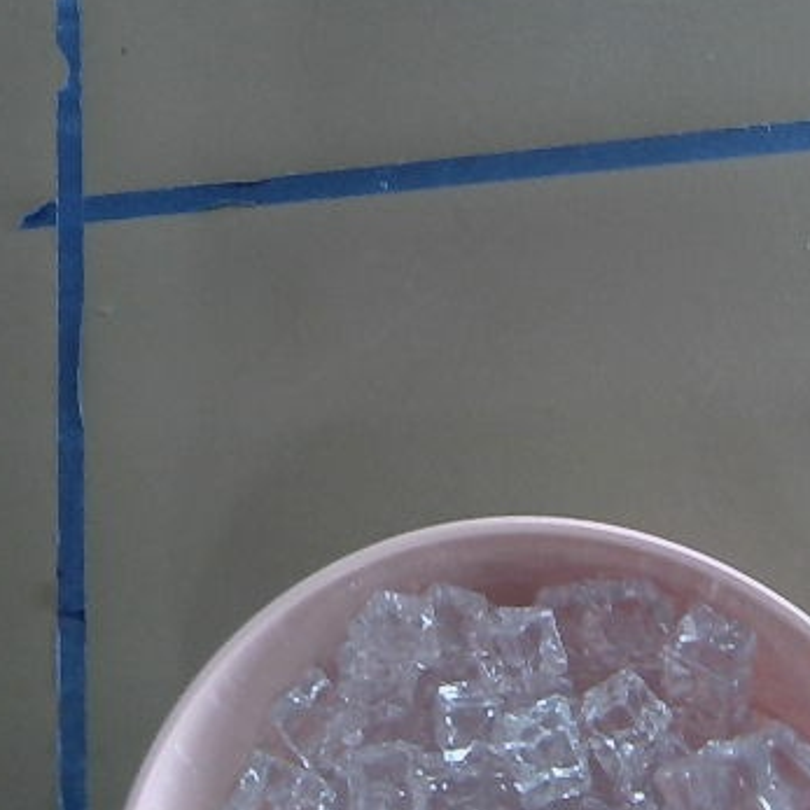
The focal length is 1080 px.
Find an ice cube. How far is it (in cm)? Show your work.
Position in the image: (542, 752)
Edge pixels: (508, 765), (579, 741)
Size in pixels = √((579 − 508)² + (765 − 741)²) = 75 px
Physical size ≈ 2.0 cm
Depth = focal length × physical size / size in pixels = 1080 × 2.0 / 75 = 28.8 cm
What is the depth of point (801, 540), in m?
0.336
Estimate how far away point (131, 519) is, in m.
0.368
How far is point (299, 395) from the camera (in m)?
0.366
